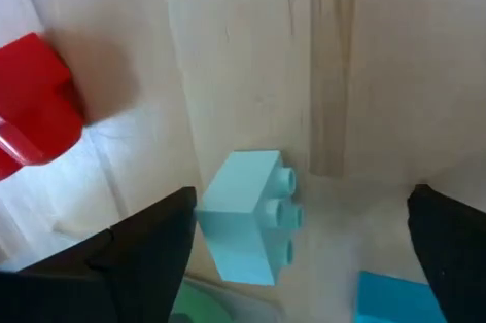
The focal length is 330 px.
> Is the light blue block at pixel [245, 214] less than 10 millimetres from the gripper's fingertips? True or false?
false
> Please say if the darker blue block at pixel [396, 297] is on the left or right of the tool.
right
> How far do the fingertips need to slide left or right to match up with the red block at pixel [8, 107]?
left by 9.2 centimetres
